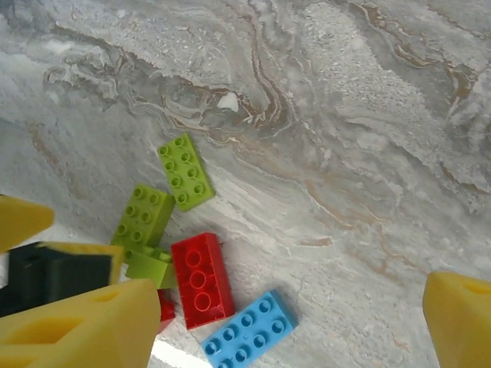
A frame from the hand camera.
To grab the blue brick located at (266,321) from the side while staying clear of the lime brick located at (189,182), approach from its right or left side, camera's view?

right

Using column numbers that increase to the right, is the column of the lime brick located at (189,182) the smaller number compared with the blue brick located at (266,321)?

yes

If you cropped rows off the bottom of the photo one at a time, which of the blue brick located at (266,321) or the lime brick located at (189,182) would disappear first?

the blue brick

